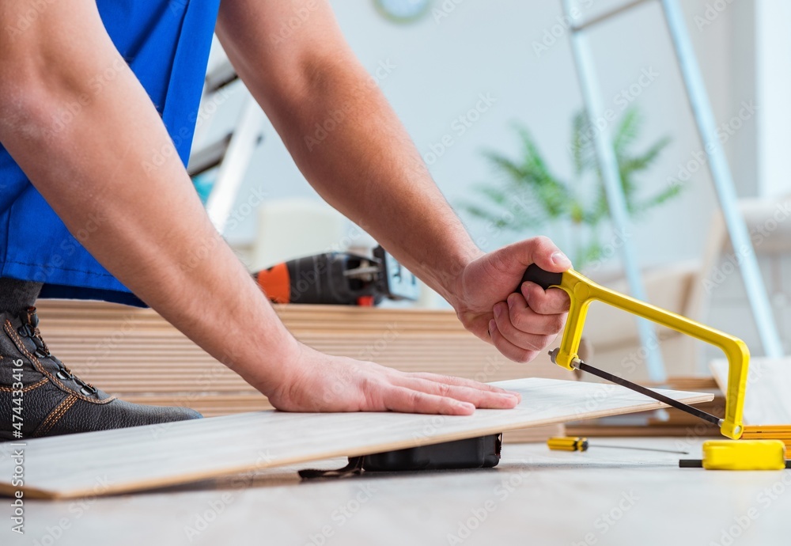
### What is the distance between the camera and the screwdriver? Tell me briefly.
The camera is 1.27 m from the screwdriver.

